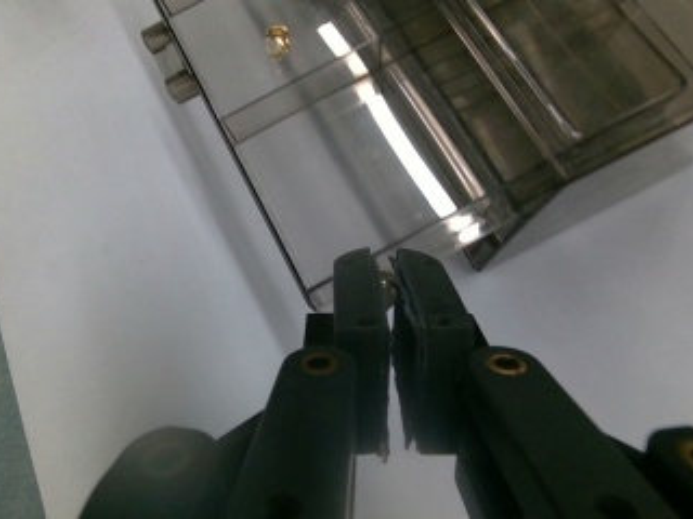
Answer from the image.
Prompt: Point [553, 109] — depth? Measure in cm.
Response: That's 13.7 centimetres.

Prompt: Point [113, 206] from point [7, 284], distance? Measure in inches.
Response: They're about 2.6 inches apart.

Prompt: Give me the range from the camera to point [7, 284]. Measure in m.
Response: It's 0.238 metres away.

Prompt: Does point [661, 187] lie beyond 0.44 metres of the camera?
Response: no

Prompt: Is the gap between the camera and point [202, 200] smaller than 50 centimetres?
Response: yes

